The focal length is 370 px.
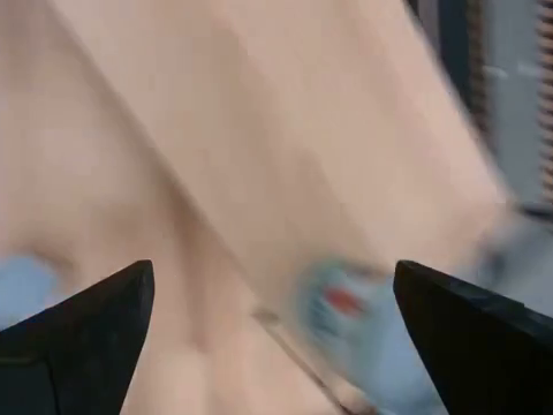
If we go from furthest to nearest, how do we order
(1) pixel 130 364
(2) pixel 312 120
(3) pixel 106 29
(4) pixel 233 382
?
(4) pixel 233 382 → (2) pixel 312 120 → (3) pixel 106 29 → (1) pixel 130 364

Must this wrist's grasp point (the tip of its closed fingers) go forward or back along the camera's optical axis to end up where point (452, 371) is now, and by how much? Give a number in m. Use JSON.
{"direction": "back", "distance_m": 0.023}

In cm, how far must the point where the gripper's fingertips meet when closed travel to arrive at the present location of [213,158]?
12.8

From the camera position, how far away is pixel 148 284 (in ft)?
0.319

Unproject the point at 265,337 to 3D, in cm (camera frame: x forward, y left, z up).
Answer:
(38.4, 1.2, -13.4)

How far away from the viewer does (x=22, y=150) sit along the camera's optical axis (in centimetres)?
31.3

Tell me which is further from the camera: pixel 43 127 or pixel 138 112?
pixel 43 127

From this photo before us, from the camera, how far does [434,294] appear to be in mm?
92

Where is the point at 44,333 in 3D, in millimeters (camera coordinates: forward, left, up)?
(60, 39, -21)

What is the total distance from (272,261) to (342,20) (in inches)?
6.45

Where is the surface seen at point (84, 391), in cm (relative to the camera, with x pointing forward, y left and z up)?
(6.5, 3.5, -3.4)

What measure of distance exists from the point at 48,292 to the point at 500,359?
299mm

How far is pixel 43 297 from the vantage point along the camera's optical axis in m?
0.272

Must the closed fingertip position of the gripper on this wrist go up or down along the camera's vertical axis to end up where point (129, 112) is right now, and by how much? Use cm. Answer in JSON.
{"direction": "up", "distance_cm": 7.3}

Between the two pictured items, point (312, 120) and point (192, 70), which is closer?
point (192, 70)

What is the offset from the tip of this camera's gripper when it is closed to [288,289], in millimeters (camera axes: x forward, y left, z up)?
(127, -6, -33)

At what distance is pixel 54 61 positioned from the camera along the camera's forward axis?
1.053 feet

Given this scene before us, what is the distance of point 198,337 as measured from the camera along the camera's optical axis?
1.191ft

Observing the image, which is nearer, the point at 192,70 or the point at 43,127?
the point at 192,70

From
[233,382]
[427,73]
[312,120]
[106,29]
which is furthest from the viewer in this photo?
[233,382]

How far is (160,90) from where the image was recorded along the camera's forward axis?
21.1cm

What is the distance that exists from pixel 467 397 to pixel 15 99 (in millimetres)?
381

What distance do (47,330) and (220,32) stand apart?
0.674 feet

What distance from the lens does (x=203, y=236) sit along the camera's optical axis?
36.4 cm

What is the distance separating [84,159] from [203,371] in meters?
0.234

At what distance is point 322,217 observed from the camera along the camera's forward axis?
245 millimetres

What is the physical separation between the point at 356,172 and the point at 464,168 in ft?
0.288
